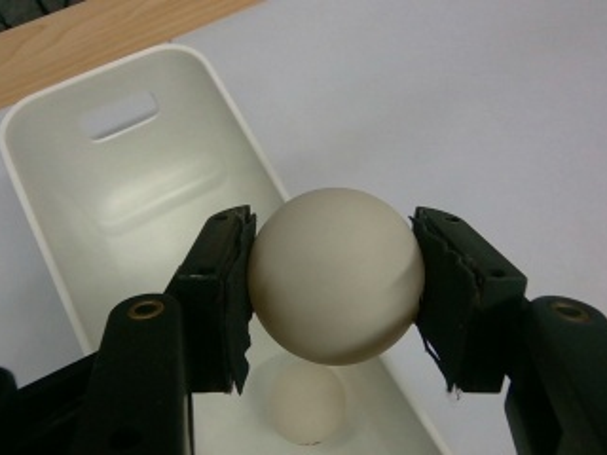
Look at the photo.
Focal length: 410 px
1. in the picture how much farther away pixel [16, 50] is than the cream ball near [334, 275]
Report lengths in cm. Roughly is fine. Answer in JSON.
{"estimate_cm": 25}
2. What depth does the camera see the white bin near [48, 194] at? Report lengths in cm. Roughly is fine. Answer in JSON.
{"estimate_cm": 20}
3. Check which of pixel [287, 315] and pixel [399, 196] is farther from the camera. Answer in JSON.
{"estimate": "pixel [399, 196]"}
